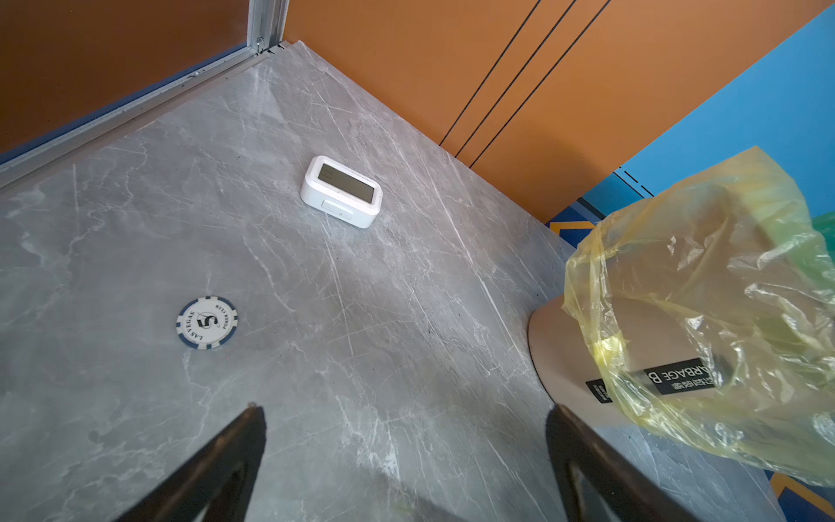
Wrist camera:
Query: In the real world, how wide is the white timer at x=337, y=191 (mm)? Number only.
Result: 58
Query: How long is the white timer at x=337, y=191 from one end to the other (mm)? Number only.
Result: 86
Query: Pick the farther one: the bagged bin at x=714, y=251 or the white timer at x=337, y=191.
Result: white timer
